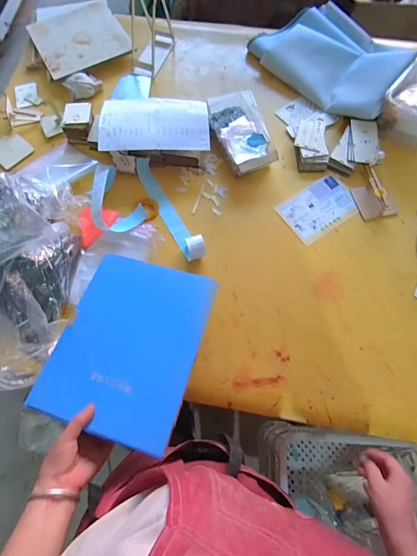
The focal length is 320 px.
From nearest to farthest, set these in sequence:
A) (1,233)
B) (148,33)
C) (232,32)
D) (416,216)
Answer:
(1,233), (416,216), (148,33), (232,32)

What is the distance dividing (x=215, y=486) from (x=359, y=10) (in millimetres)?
2293

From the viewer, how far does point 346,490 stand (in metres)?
0.977

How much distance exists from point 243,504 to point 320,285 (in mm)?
585

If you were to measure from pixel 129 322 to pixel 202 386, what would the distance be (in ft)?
0.767

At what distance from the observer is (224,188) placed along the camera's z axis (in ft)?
2.894

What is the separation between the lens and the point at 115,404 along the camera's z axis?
54.8 centimetres

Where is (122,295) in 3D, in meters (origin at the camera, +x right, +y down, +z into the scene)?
(-0.167, 0.032, 0.619)

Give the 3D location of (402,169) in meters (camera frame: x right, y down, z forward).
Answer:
(0.546, -0.309, 0.902)

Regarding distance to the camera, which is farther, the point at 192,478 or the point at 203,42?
the point at 203,42

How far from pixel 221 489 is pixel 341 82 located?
1122mm

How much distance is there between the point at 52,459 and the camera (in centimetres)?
49.6

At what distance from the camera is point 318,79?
1.027 m

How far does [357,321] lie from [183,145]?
61.8cm

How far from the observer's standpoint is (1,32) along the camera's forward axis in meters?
1.924

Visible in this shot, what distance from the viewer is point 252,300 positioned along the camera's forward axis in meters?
0.784

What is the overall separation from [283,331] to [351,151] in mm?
556

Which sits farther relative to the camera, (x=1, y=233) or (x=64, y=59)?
(x=64, y=59)

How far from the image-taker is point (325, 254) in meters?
0.815

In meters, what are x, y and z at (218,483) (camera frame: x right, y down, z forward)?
(0.008, 0.182, 0.298)

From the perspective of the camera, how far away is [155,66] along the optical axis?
102.7 cm

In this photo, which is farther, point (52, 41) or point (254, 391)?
point (52, 41)

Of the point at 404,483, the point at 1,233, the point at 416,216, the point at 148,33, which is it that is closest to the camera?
the point at 404,483
